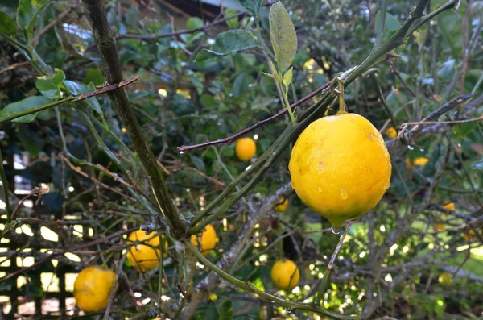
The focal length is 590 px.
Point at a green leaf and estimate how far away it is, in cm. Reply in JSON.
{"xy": [229, 44], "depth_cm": 56.8}
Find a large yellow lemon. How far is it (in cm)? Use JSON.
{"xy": [340, 167], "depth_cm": 42.0}
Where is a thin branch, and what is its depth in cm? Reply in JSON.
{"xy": [253, 126], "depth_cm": 46.2}
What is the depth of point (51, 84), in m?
0.498
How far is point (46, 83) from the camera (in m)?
0.496
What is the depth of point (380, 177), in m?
0.430
